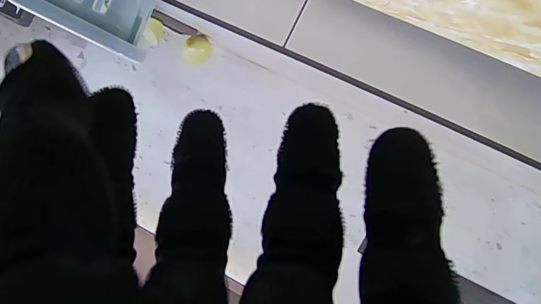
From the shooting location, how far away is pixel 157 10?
1.872 feet

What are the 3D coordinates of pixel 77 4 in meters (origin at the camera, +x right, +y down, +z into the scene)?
(-0.153, -0.118, 0.296)

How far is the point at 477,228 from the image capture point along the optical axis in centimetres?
59.7

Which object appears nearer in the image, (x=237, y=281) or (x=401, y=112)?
(x=401, y=112)

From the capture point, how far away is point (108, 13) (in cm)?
30.9

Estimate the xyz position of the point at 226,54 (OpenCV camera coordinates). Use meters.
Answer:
(-0.064, -0.140, 0.571)

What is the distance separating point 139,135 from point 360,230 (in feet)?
1.130

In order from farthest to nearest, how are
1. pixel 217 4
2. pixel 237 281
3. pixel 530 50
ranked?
pixel 237 281 → pixel 217 4 → pixel 530 50

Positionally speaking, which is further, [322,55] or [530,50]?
[322,55]

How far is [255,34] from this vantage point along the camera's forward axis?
0.569 meters

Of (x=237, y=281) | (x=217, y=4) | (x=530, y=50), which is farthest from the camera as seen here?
(x=237, y=281)

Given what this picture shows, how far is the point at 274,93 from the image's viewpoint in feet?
1.894

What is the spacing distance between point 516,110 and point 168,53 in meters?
0.473

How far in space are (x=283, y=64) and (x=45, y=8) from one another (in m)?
0.346

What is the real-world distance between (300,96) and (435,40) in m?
0.189

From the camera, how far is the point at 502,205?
0.594m

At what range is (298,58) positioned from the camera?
1.876ft

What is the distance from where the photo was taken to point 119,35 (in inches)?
12.44

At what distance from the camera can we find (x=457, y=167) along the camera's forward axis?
589 millimetres

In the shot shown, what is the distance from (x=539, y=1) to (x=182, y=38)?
1.330ft

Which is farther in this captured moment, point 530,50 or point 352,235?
point 352,235

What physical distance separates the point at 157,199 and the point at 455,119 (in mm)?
428

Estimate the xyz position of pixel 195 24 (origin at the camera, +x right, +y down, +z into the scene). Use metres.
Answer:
(-0.109, -0.185, 0.569)
